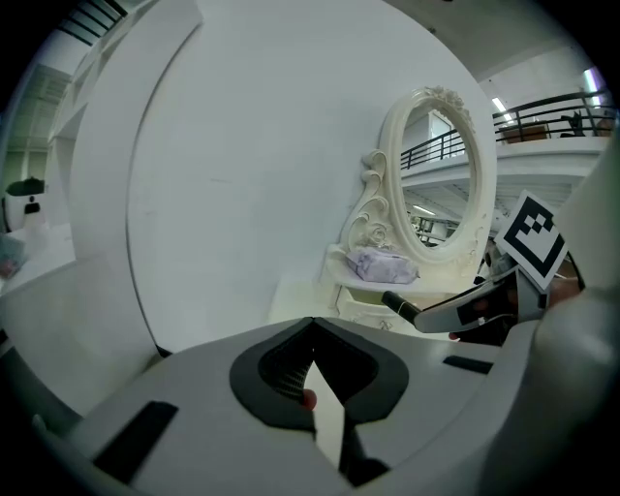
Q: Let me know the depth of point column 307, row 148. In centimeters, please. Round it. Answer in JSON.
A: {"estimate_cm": 36}
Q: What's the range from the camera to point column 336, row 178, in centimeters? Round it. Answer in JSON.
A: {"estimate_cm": 39}
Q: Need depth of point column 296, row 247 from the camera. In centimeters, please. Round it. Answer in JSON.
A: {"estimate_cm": 43}
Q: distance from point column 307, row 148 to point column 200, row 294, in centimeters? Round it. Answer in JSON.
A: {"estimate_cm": 60}
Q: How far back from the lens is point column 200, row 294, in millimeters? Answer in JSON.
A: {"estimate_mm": 442}
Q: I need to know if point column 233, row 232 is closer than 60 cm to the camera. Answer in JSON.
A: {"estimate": true}
